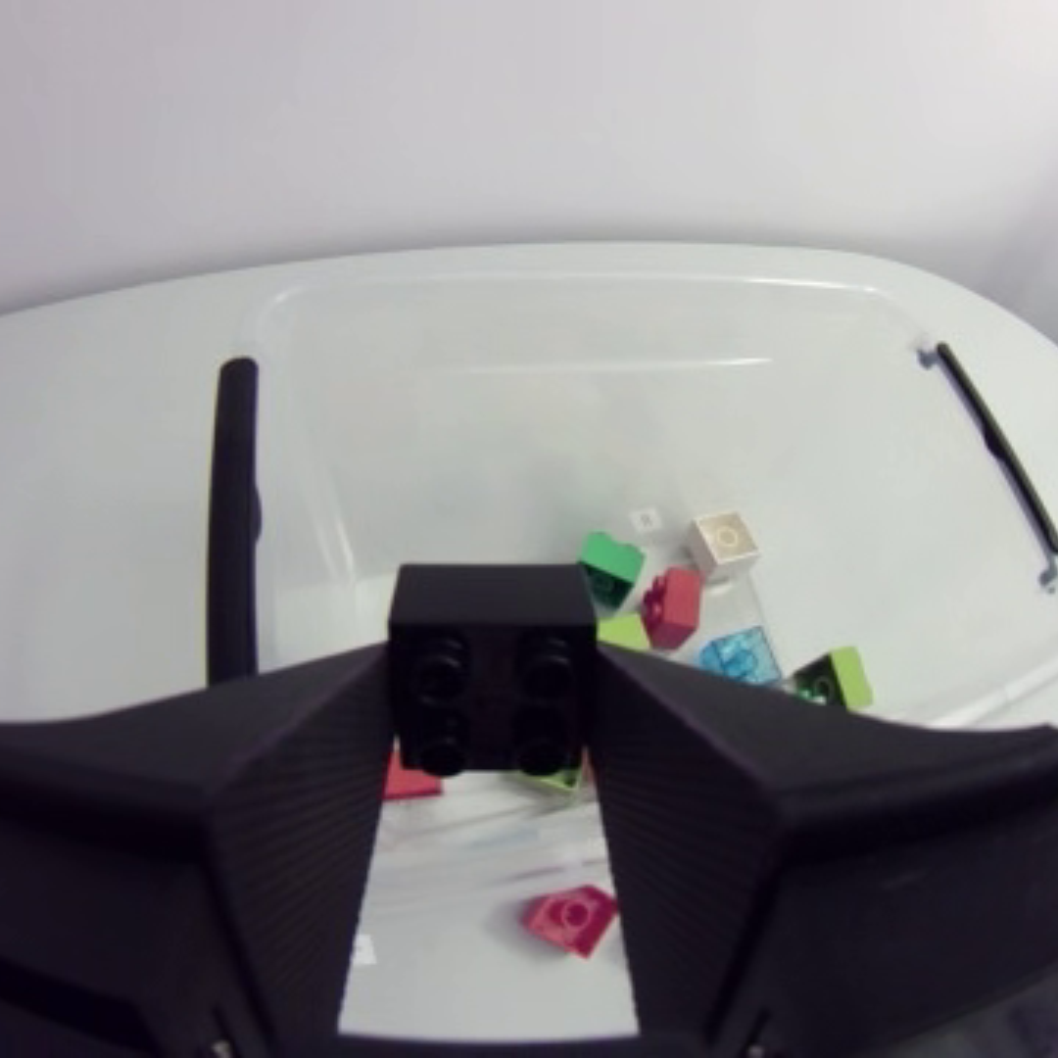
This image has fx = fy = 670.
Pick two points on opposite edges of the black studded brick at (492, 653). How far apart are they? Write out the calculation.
Actual size ≈ 3.4 cm
Endpoints: (492, 565), (492, 771)
Size in the image = 771 - 565 = 206 px
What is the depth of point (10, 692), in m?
0.277
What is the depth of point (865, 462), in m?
0.285
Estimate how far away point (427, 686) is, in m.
0.098
